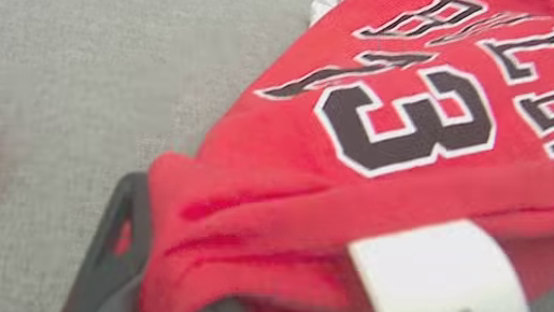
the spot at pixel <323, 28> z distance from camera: 12.4 in
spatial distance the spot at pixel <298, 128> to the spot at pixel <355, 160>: 1.0 in
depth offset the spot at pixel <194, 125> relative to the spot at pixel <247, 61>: -2.2 in
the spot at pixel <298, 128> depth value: 8.5 in
